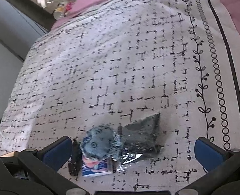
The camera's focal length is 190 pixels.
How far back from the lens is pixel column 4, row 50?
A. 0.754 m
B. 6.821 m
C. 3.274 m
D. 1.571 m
D
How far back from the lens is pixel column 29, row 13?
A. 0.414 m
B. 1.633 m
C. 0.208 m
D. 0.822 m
D
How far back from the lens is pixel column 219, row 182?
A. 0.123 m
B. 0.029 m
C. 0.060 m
C
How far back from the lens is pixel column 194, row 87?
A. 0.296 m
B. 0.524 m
A
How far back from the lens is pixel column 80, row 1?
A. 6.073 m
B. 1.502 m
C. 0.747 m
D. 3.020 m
C
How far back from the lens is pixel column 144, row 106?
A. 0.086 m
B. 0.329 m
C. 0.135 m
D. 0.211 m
B
